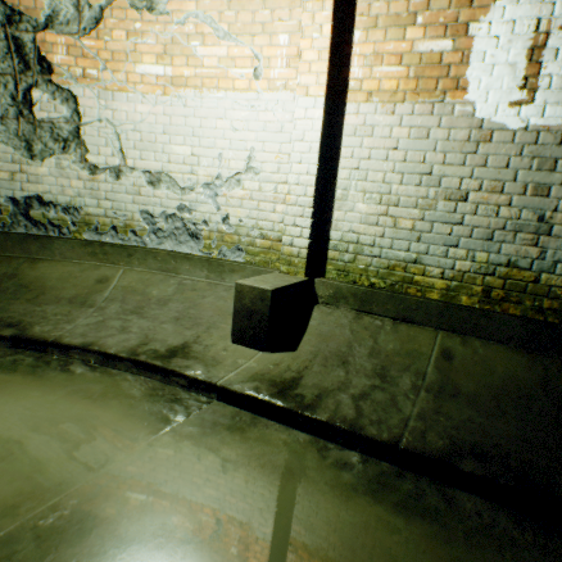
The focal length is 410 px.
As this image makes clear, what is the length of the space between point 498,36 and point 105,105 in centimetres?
368

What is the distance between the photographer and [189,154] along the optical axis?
14.2 ft

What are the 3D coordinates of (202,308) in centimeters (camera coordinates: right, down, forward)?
(-75, 27, 395)

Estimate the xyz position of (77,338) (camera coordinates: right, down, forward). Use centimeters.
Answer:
(-163, 47, 336)

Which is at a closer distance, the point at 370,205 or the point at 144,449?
the point at 144,449

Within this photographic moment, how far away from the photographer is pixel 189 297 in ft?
13.5

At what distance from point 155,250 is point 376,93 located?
2688 mm

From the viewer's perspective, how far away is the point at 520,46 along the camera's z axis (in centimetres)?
296

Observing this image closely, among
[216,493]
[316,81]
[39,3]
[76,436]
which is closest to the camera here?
[216,493]

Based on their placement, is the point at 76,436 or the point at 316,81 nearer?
the point at 76,436

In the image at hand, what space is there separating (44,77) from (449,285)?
14.7ft

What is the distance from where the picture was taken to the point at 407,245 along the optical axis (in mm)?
3534

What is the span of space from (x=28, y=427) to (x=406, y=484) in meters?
2.10

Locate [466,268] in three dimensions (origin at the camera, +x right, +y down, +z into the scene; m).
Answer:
(1.53, -0.09, 3.33)

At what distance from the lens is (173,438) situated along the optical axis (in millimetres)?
2352

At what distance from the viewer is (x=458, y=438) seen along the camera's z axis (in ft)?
7.78

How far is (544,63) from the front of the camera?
2.90 metres

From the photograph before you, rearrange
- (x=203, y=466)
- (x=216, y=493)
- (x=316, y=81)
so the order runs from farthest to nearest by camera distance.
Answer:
1. (x=316, y=81)
2. (x=203, y=466)
3. (x=216, y=493)

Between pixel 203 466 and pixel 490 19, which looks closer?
pixel 203 466

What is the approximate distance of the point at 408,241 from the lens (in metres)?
3.53

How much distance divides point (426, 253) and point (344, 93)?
61.7 inches

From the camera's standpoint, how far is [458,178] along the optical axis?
10.8 feet

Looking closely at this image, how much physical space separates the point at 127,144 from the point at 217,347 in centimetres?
250
